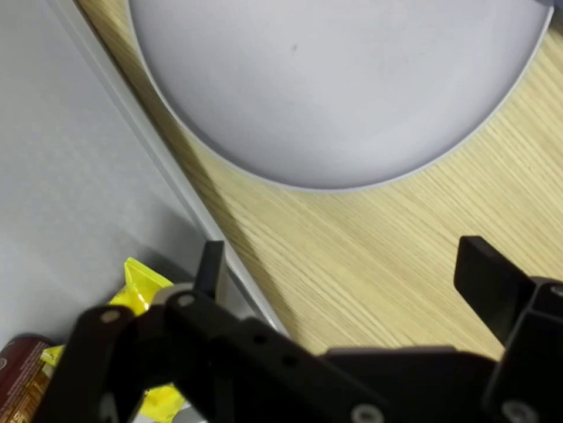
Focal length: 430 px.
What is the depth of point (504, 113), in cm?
30.6
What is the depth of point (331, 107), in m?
0.30
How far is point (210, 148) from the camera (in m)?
0.30
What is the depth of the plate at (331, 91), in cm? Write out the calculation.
Actual size ≈ 23.3 cm
Opposite edges: (160, 95), (507, 95)
Size in pixels = 507 - 160 = 347 px
Depth = focal length · actual size / size in pixels = 430 · 23.3 / 347 = 28.9 cm
